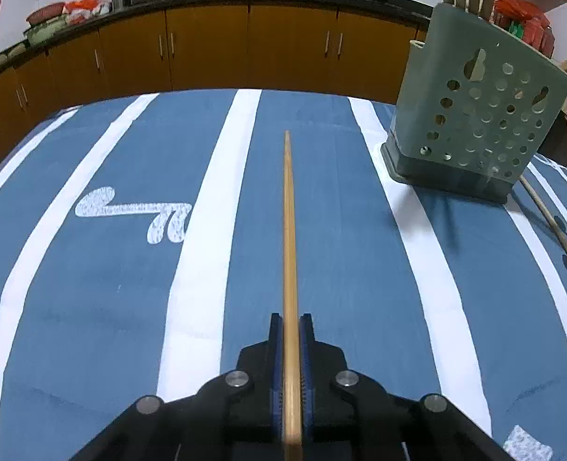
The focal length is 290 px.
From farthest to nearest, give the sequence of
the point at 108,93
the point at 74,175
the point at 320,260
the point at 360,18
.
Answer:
the point at 108,93 > the point at 360,18 > the point at 74,175 > the point at 320,260

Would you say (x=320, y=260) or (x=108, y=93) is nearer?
(x=320, y=260)

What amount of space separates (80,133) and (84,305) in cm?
23.5

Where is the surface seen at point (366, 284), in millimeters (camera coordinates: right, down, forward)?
(45, 28, 148)

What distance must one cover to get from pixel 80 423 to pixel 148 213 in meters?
0.13

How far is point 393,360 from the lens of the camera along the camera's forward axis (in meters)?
0.12

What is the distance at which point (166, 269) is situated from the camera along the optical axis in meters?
0.15

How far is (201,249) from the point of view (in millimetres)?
157

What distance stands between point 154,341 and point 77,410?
2.21 inches

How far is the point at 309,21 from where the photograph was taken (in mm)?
1019

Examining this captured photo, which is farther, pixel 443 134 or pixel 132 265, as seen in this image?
pixel 443 134

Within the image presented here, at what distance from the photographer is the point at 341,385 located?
0.222 ft

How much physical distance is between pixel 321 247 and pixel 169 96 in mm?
282

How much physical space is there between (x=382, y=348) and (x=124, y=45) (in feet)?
5.14

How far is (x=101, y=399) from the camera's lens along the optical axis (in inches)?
3.71

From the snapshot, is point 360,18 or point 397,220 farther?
point 360,18

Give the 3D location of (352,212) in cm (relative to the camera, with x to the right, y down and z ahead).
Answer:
(4.5, -1.2, 18.5)

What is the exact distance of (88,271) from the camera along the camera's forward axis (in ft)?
0.46

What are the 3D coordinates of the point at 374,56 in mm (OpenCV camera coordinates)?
(418, -827, 1124)

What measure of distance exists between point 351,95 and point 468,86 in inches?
51.23

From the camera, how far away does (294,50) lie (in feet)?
3.71

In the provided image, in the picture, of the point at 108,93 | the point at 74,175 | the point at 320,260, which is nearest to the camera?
the point at 320,260

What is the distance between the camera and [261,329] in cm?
12.7
